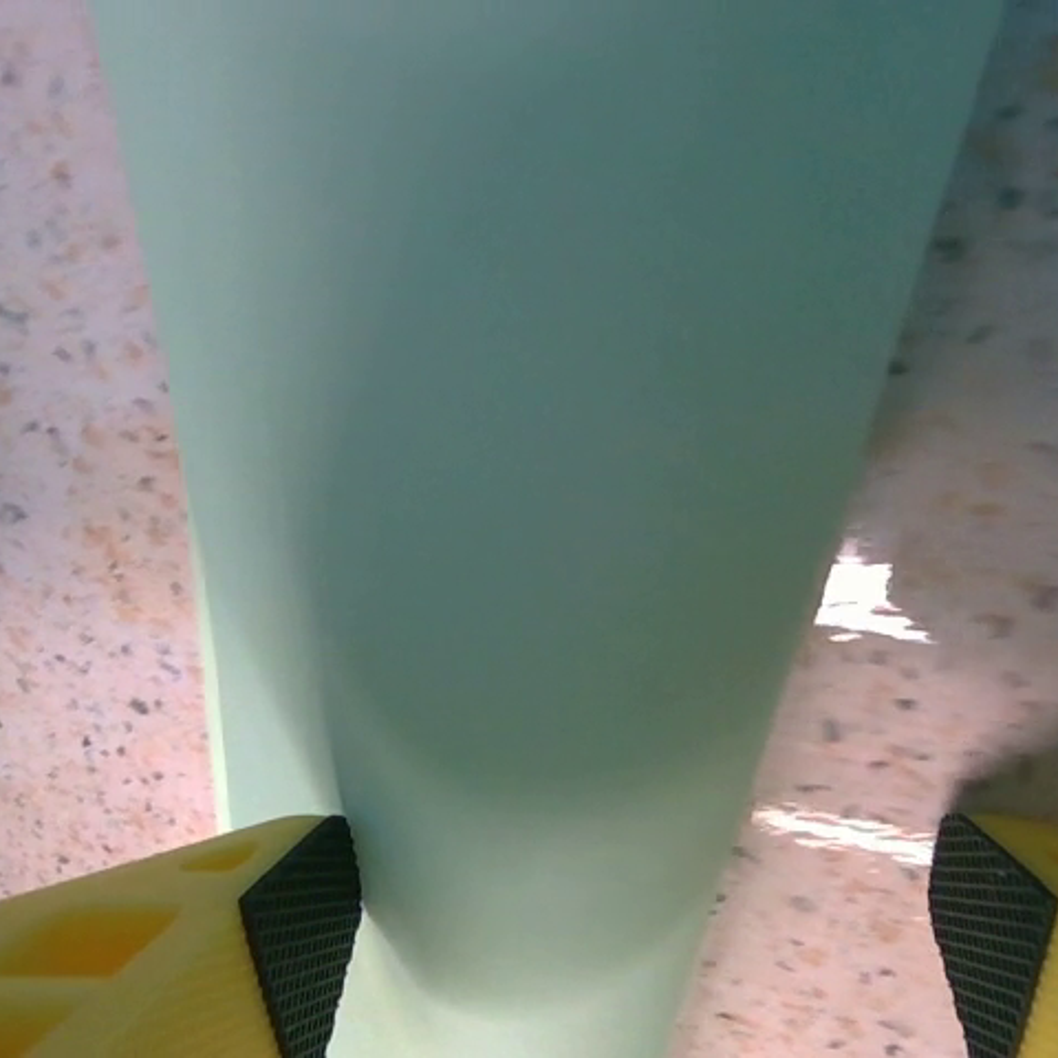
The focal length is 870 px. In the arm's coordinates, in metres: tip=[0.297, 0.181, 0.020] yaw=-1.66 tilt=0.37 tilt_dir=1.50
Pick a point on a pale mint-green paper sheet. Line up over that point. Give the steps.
Pale mint-green paper sheet: pixel (532, 285)
Going straight down, the gripper lands at: (649, 848)
Offset right in the image: about -0.009 m
Offset up in the image: about 0.060 m
Image right, in the arm's axes = (cos(yaw), sin(yaw)) = (cos(-1.66), sin(-1.66)) = (-0.089, -0.996)
Image up, in the arm's axes = (-sin(yaw), cos(yaw)) = (0.996, -0.089)
Move = offset right * image right + offset up * image up = -0.009 * (-0.089, -0.996) + 0.060 * (0.996, -0.089) = (0.061, 0.004) m
Goal = tip + move = (0.297, 0.181) + (0.061, 0.004) = (0.358, 0.185) m
Length of the move = sqrt(0.061^2 + 0.004^2) = 0.061 m
Lined up before the move (within 0.02 m)? 0.061 >= 0.02, so no
